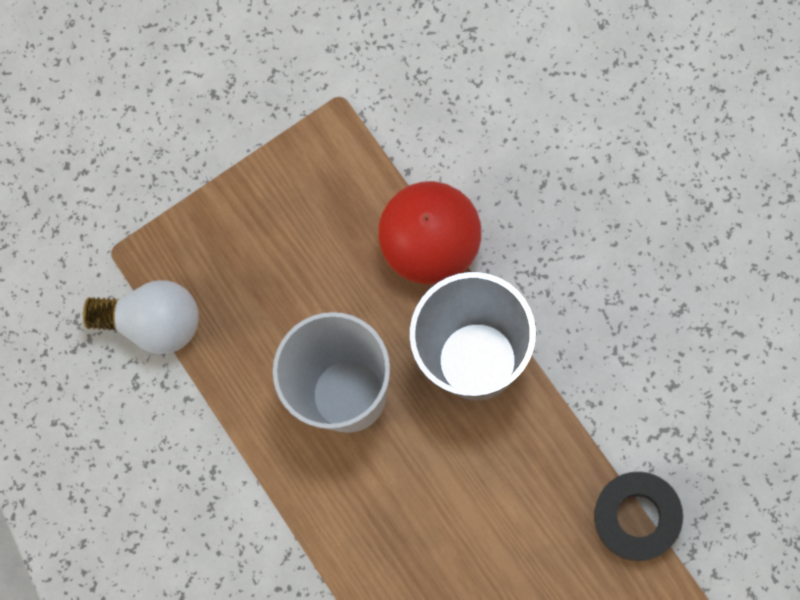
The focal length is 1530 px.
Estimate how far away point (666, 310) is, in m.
1.190
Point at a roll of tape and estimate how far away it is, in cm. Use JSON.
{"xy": [646, 490], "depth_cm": 113.9}
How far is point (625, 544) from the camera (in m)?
1.131
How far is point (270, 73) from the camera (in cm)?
126.3
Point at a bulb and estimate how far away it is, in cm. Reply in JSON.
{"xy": [147, 316], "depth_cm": 116.4}
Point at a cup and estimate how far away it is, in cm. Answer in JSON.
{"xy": [332, 372], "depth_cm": 119.5}
